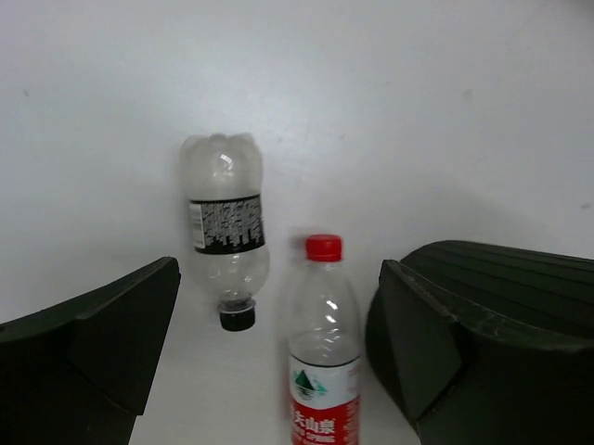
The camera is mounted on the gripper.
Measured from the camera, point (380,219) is 35.2 cm away.
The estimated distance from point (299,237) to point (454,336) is 25.6 cm.
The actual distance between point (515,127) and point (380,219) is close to 17.5 cm.
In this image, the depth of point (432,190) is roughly 36.0 cm.
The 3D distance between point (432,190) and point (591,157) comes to 20.3 cm.
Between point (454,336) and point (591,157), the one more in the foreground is point (454,336).
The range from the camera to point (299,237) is 33.5 cm.
